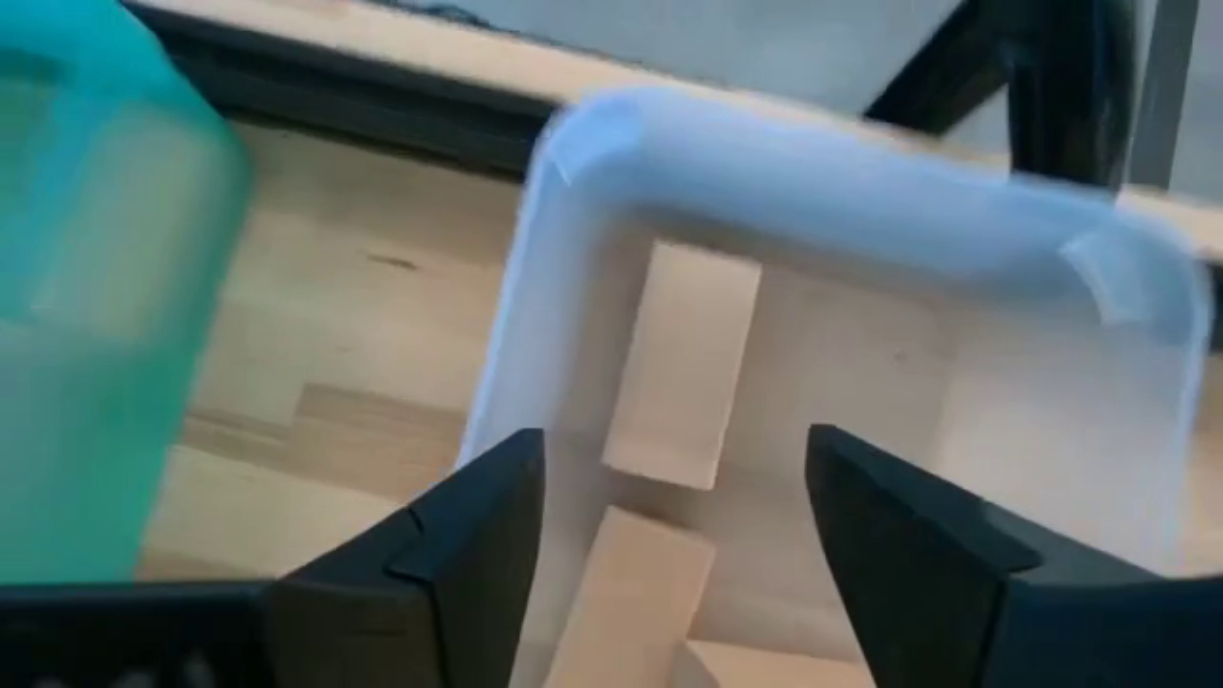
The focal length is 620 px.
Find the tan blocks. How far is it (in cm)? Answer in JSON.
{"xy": [681, 364], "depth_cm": 16.4}
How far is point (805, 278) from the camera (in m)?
0.183
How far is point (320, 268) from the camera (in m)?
0.184
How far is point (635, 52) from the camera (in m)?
0.192
